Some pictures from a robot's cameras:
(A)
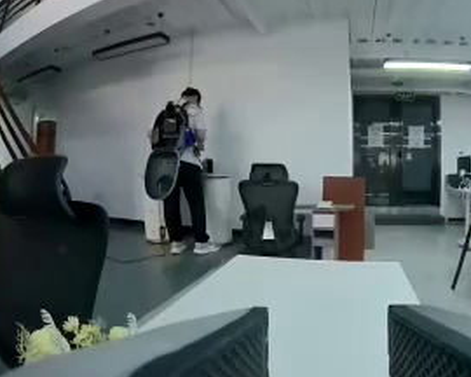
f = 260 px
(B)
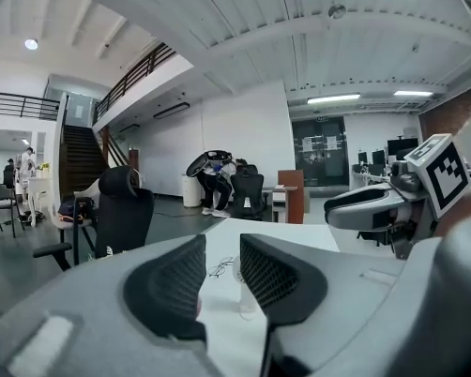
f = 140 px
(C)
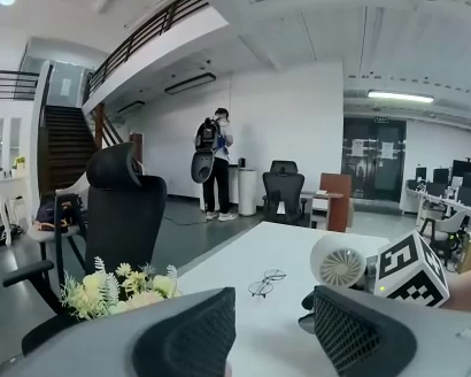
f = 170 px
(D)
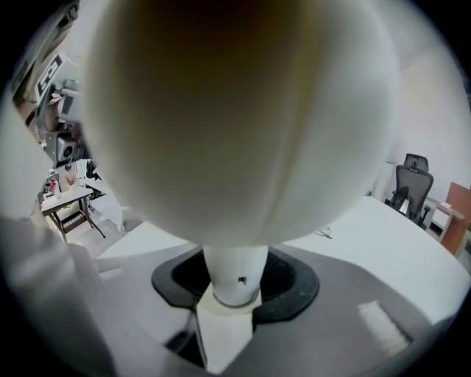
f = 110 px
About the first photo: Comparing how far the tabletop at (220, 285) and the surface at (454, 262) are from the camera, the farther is the surface at (454, 262).
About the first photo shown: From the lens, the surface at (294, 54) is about 2.83 meters away.
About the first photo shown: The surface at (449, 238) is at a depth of 3.04 meters.
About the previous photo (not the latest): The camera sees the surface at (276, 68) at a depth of 2.45 meters.
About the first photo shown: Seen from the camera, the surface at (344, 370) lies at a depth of 0.37 meters.
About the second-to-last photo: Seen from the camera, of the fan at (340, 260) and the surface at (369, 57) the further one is the surface at (369, 57).
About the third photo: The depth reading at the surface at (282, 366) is 0.18 meters.
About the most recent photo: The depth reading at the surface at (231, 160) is 0.05 meters.
